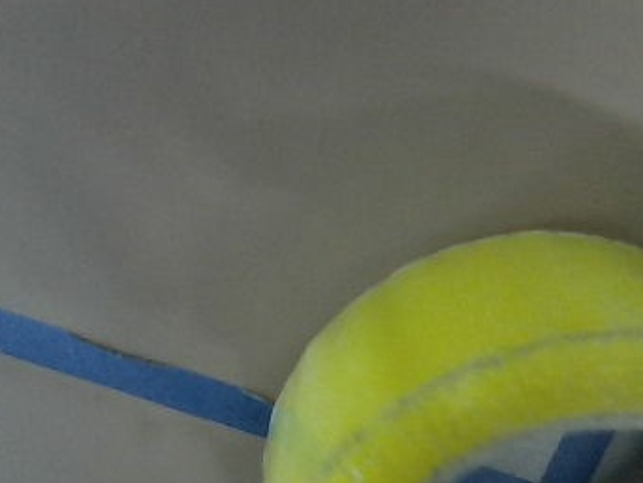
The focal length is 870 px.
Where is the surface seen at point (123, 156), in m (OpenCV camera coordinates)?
(-0.040, -0.017, 0.173)

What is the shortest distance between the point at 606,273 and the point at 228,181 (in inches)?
2.88

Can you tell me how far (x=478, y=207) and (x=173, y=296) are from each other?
65 mm

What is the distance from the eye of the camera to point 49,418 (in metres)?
0.189

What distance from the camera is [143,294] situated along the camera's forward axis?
181mm

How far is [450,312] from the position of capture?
5.72 inches

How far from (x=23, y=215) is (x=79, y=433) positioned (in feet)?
0.167

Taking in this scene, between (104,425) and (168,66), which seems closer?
(168,66)

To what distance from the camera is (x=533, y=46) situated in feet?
0.549

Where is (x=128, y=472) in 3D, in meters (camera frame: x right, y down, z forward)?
(-0.044, 0.053, 0.193)

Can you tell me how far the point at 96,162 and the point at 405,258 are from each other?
0.214 feet

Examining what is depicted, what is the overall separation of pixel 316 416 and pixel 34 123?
0.265 ft

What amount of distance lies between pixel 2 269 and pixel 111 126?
0.039 m

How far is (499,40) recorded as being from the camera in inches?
6.58

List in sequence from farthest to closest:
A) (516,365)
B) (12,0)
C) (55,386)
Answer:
(55,386), (12,0), (516,365)

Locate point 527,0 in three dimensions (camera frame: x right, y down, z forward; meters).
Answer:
(0.038, -0.044, 0.165)

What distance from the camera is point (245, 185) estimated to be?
17.5 cm

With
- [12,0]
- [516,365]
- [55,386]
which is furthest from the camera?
[55,386]

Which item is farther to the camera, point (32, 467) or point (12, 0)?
point (32, 467)

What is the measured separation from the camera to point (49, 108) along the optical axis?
0.170 m

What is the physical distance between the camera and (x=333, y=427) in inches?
5.40

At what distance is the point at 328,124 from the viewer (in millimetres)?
171
